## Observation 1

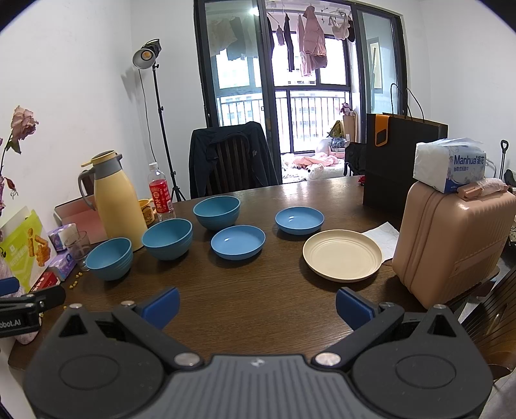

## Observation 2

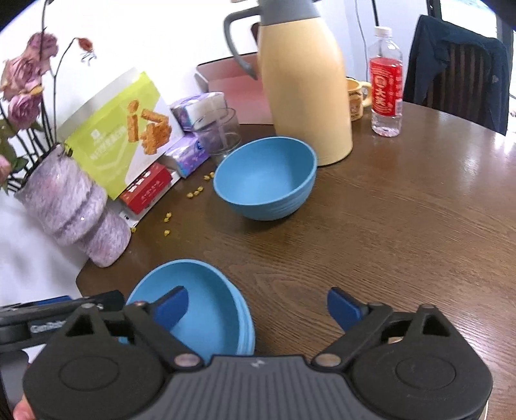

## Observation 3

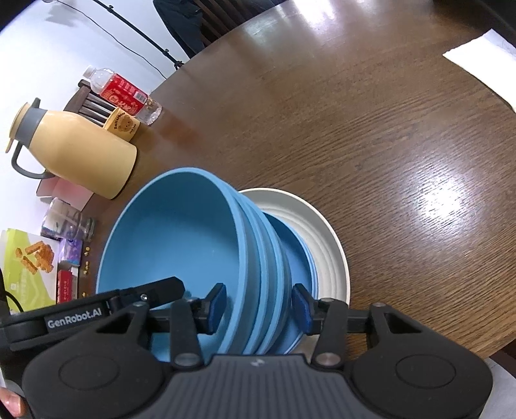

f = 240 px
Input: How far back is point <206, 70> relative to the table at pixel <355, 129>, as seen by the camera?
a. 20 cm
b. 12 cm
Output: a.
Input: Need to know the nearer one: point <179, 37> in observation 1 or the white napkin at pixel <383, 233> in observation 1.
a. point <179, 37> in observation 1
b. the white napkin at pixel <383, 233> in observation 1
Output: b.
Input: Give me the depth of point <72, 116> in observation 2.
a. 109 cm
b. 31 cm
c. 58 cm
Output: b.
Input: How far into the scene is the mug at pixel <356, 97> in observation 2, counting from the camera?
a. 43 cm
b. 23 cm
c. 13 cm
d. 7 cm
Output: a.
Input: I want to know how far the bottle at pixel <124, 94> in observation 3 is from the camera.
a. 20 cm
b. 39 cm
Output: b.
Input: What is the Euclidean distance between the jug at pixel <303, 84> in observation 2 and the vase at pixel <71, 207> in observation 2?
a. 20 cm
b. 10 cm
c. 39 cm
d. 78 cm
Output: c.
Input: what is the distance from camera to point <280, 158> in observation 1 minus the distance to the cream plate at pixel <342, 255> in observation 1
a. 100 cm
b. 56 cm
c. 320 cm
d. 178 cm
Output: d.
